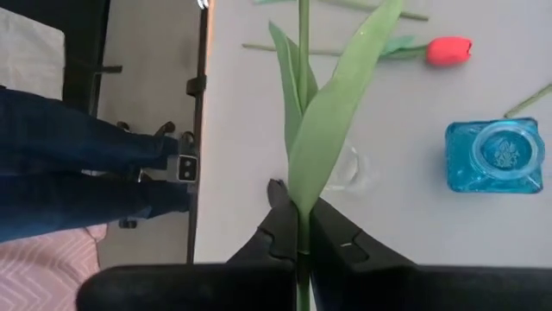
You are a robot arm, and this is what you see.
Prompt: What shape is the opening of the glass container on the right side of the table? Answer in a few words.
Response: Round

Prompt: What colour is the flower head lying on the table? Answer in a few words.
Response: Red

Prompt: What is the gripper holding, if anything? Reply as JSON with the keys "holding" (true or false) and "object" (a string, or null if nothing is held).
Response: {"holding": true, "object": "green plant stem with leaves"}

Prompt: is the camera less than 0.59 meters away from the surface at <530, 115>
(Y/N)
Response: Y.

